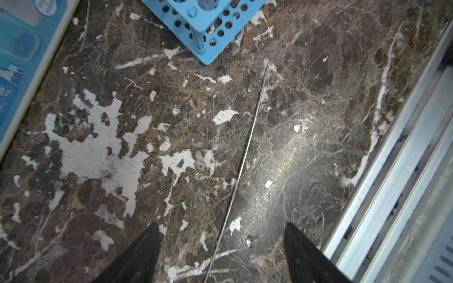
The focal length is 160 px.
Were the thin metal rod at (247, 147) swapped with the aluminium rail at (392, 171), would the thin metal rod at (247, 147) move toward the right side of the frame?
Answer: Yes.
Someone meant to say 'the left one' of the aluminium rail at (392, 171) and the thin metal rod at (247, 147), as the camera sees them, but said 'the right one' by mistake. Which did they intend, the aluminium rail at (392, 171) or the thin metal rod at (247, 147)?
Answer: The thin metal rod.
